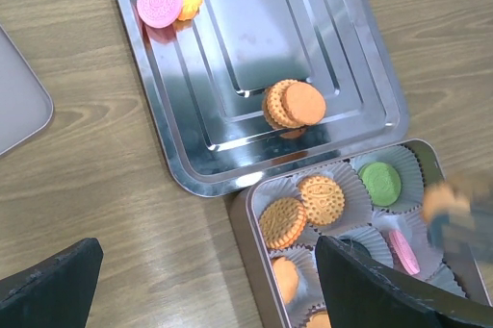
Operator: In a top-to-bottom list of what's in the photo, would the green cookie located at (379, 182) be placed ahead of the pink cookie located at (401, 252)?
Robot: Yes
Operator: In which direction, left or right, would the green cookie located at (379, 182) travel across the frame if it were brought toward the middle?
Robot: Left
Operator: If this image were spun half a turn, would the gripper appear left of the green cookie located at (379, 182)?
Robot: No
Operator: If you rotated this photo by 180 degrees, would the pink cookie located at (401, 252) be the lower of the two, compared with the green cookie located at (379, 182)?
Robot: No
